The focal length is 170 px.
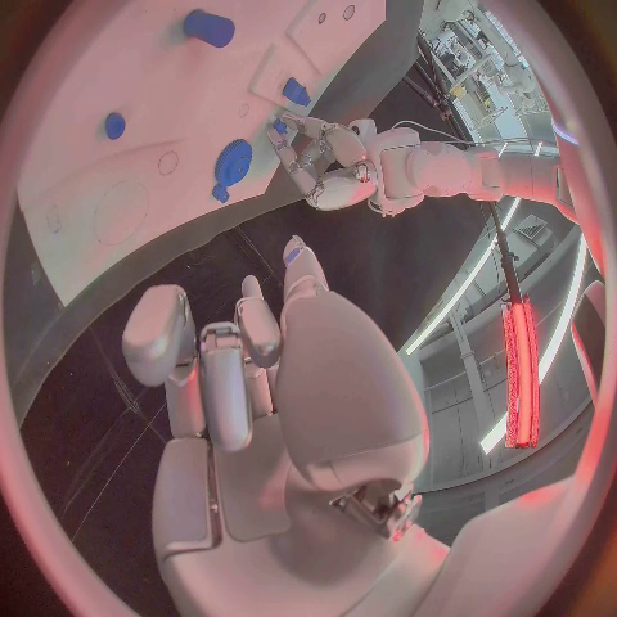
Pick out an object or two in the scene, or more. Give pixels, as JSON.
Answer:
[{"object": "long red light bar", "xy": [521, 373]}, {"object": "thin curved white light strip", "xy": [455, 298]}]

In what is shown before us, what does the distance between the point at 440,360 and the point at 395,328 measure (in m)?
2.275

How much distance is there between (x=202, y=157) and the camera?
0.159 m

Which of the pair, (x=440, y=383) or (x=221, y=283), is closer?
(x=221, y=283)

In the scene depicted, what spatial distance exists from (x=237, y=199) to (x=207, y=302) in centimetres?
54.1

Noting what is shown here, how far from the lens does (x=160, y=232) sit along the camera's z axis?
179 mm

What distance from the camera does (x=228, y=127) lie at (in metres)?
0.155

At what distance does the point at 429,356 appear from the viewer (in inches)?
98.69

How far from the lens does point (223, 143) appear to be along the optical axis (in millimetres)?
169

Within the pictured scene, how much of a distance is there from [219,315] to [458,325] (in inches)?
116.36

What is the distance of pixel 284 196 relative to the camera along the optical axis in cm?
51.4

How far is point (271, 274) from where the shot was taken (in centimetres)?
98.4

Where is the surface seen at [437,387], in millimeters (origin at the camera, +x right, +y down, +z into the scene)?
(2270, 1075, 2266)

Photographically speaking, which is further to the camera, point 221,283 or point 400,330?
point 400,330

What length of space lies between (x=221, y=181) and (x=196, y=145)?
2.54 inches

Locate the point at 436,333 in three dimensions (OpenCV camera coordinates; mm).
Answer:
(2320, 360, 2460)

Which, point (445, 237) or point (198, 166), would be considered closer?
point (198, 166)

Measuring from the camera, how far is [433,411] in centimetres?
216.8
